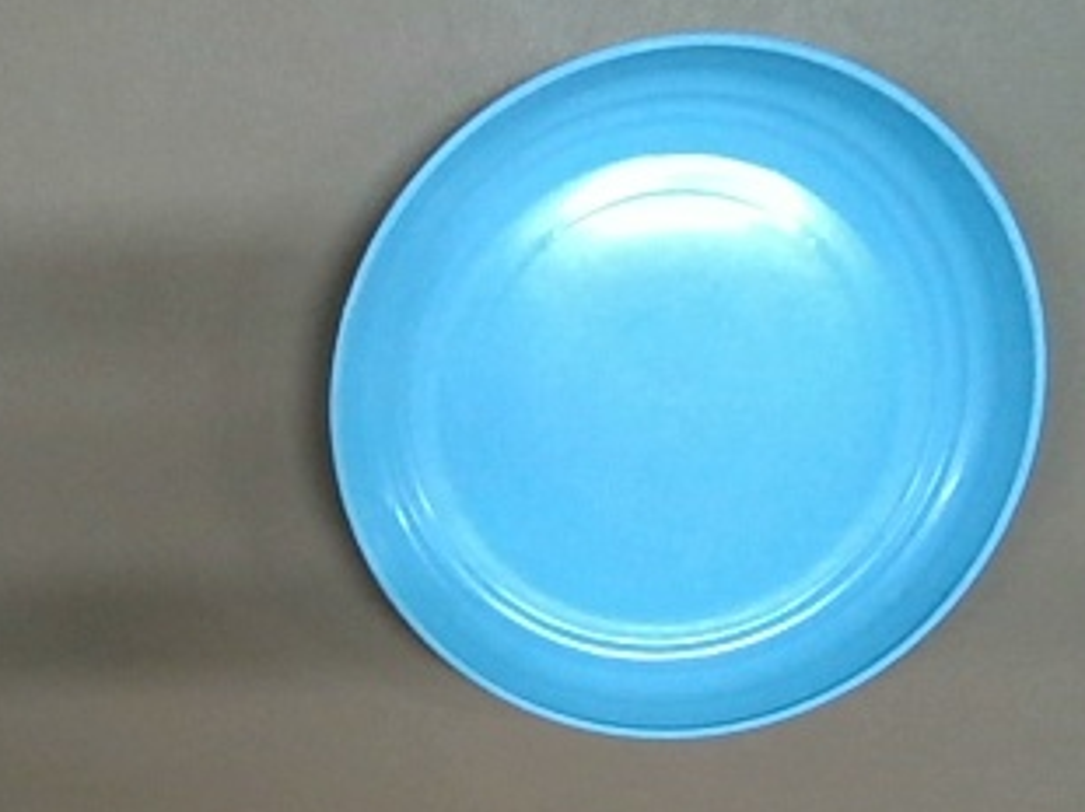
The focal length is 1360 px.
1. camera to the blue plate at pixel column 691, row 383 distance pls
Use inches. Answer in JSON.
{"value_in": 15.5}
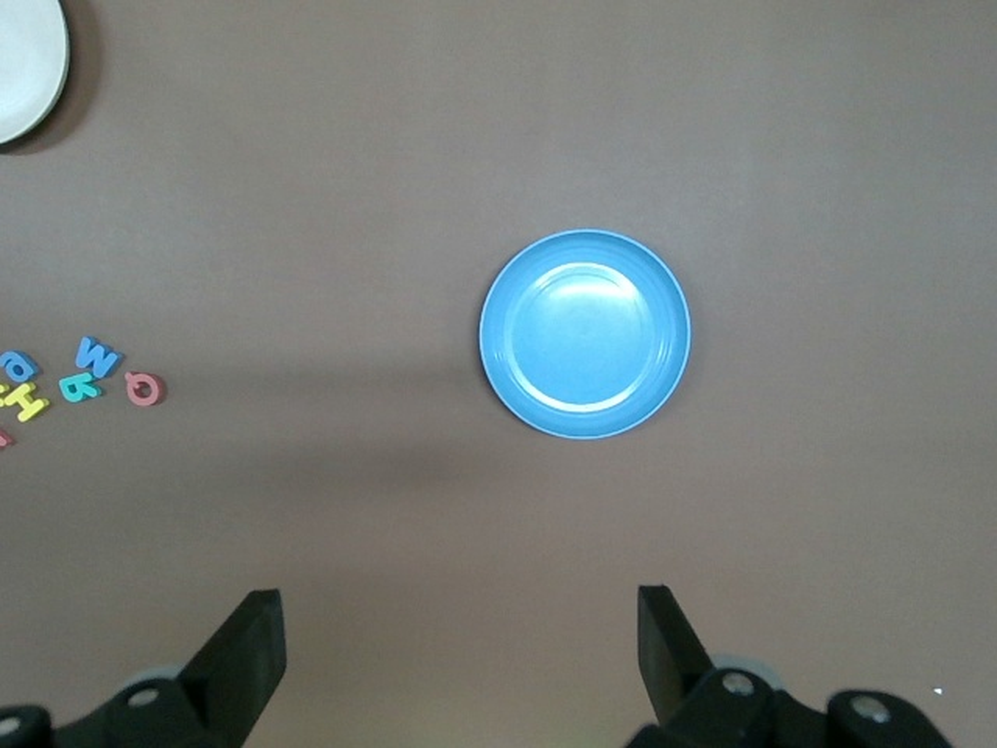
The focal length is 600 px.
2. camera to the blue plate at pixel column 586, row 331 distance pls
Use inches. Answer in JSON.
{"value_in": 23.1}
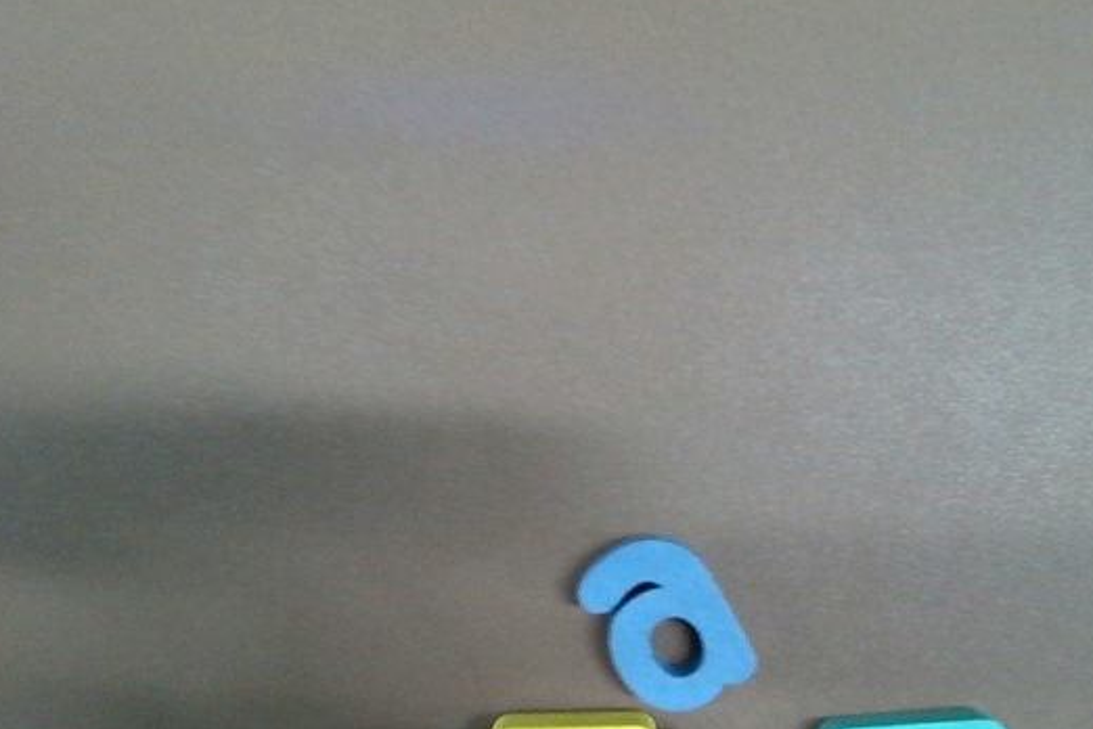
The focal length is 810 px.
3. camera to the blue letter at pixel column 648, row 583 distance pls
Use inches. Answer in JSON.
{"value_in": 6.2}
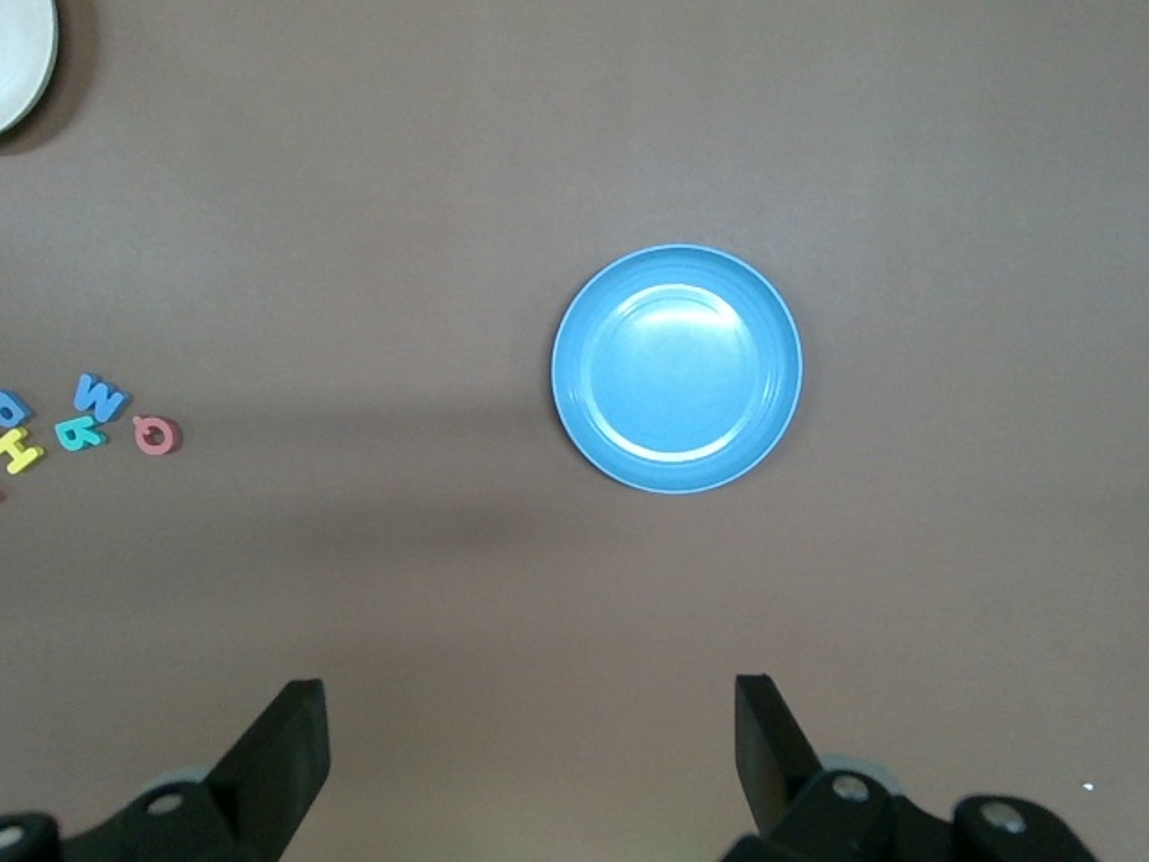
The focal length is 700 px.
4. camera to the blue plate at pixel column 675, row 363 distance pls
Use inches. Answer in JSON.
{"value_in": 22.4}
